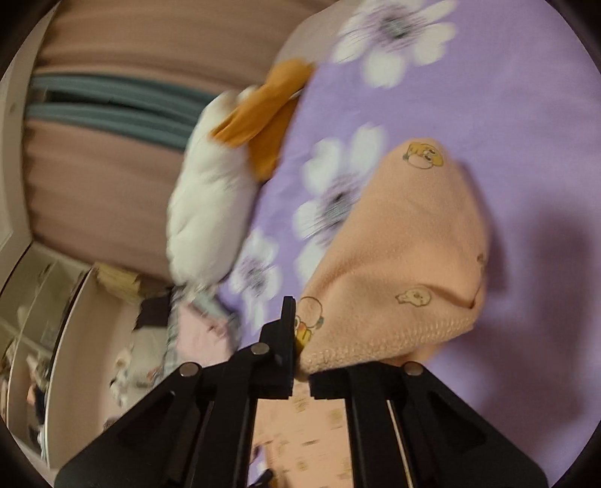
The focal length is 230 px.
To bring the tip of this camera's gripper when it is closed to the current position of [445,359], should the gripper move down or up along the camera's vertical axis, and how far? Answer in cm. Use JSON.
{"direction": "down", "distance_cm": 4.8}

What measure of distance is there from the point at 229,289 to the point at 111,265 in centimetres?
143.8

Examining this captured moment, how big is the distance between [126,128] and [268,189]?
107.4cm

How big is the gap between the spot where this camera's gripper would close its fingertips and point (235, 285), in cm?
50.9

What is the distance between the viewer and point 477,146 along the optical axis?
0.454 feet

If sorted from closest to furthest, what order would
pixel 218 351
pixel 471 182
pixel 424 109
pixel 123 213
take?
1. pixel 471 182
2. pixel 424 109
3. pixel 218 351
4. pixel 123 213

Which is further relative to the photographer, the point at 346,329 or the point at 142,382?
the point at 142,382

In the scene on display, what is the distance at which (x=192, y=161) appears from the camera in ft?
1.43

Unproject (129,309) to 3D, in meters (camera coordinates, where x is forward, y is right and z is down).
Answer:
(1.383, -1.347, 0.506)

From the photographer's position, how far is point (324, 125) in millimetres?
346

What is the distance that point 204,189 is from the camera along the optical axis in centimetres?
43.5

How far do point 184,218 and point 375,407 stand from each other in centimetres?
51.7

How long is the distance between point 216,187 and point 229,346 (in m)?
0.43

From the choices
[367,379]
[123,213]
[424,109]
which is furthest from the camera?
[123,213]

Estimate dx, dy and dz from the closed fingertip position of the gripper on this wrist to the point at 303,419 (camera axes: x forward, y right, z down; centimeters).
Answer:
(12.2, 0.3, 20.4)

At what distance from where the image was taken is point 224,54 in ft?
2.50

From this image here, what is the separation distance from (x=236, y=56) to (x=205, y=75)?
0.560 ft

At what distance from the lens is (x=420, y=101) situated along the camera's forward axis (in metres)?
0.20

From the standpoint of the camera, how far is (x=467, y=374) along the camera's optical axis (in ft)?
0.36

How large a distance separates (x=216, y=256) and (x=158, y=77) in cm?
99.6

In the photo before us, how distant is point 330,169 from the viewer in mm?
357

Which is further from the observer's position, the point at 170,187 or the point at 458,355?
the point at 170,187

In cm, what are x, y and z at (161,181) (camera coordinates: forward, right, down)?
(111.4, -80.0, -36.7)

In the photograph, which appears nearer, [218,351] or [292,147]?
[292,147]

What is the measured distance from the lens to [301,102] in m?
0.39

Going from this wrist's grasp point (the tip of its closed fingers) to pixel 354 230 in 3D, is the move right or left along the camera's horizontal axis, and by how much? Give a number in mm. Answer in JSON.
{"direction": "right", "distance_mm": 27}

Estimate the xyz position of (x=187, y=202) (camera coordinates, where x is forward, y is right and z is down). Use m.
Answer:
(0.455, -0.249, -0.095)
